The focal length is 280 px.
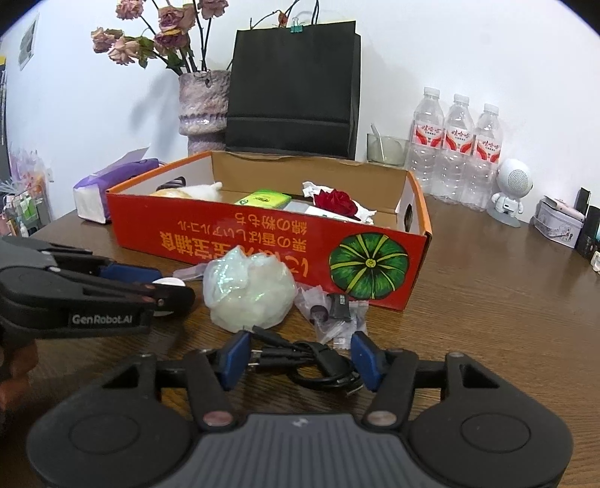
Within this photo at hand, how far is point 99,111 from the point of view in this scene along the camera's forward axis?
73.2cm

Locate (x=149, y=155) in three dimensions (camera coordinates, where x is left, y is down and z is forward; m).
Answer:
(0.496, -0.374, 0.760)

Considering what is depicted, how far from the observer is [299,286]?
0.758ft

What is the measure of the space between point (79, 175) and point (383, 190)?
1.315m

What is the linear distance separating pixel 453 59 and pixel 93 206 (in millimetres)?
719

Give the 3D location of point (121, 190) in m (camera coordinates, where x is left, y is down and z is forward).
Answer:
(0.215, -0.096, 0.275)

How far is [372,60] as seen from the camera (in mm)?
450

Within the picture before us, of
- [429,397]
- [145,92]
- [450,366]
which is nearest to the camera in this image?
[450,366]

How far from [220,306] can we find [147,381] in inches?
3.91

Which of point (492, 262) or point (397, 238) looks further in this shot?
point (492, 262)

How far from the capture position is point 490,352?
18.1 centimetres

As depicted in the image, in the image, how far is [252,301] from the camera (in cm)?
16.6

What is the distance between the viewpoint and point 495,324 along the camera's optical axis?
0.680 ft

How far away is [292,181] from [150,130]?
0.625m

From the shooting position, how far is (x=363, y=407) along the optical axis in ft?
0.460

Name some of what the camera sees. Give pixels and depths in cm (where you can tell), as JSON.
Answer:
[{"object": "coiled black cable", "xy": [311, 362]}, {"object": "black bag", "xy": [293, 86], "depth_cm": 43.9}]

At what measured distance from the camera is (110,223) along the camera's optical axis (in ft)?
1.158
